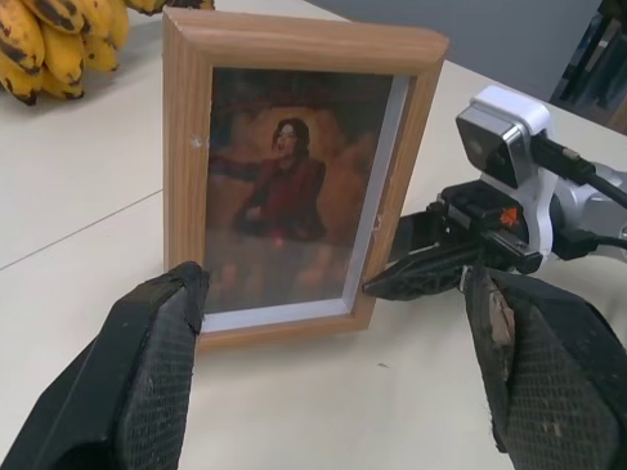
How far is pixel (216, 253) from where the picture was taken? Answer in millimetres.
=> Close to 237 mm.
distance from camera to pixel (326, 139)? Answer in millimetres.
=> Close to 227 mm.
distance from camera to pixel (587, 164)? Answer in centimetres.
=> I'd estimate 24.2 cm.
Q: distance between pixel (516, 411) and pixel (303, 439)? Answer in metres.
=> They're about 0.209 m apart.
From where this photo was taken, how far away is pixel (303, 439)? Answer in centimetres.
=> That's 26.9 cm.
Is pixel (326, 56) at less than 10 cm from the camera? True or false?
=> False
